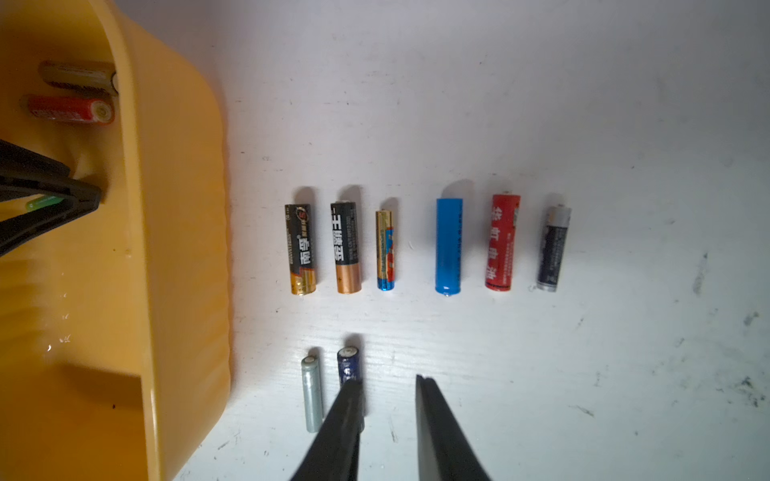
How far do I need to slide sideways to line up with the red battery at (506, 203), in inches? right by 2.4
Robot: what's my move to the grey battery at (557, 224) in my own frame, on all axes, in inches? right by 3.4, up by 1.3, forward by 2.5
In the gripper's camera frame: up or down to point at the dark blue battery at (447, 206)? up
